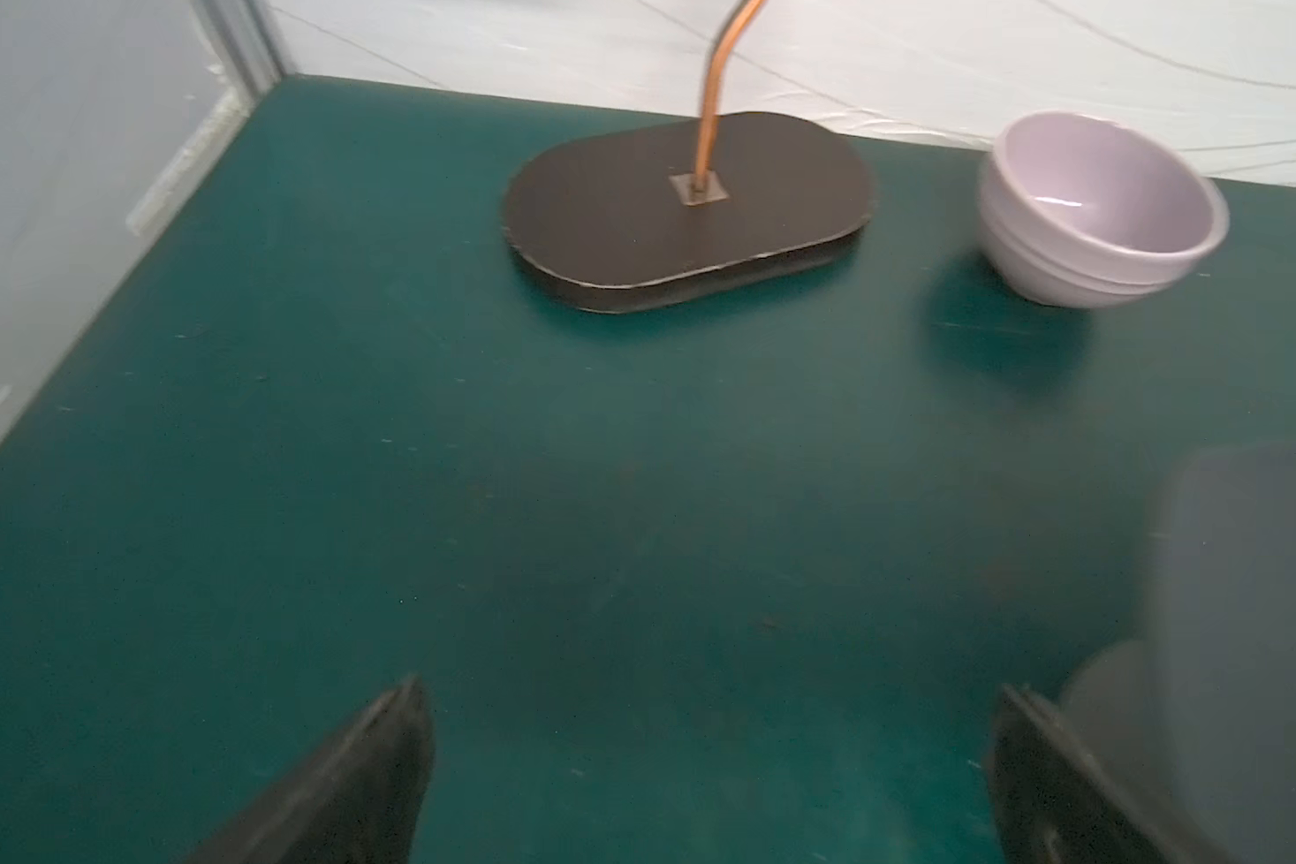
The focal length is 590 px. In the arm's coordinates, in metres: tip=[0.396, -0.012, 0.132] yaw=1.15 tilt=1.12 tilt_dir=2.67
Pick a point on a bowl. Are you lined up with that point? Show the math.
Bowl: pixel (1104, 217)
Spot straight below the gripper: (670, 800)
Gap right in the image ≈ 0.236 m
Gap up in the image ≈ 0.258 m
Image right, in the arm's axes = (cos(yaw), sin(yaw)) = (cos(1.15), sin(1.15)) = (0.408, 0.913)
Image up, in the arm's axes = (-sin(yaw), cos(yaw)) = (-0.913, 0.408)
Move = gap right * image right + gap up * image up = 0.236 * (0.408, 0.913) + 0.258 * (-0.913, 0.408) = (-0.139, 0.321) m
Goal = tip + move = (0.396, -0.012) + (-0.139, 0.321) = (0.257, 0.309) m
Length of the move = sqrt((-0.139)^2 + 0.321^2) = 0.350 m
Lined up (within 0.02 m)? 0.350 >= 0.02, so no
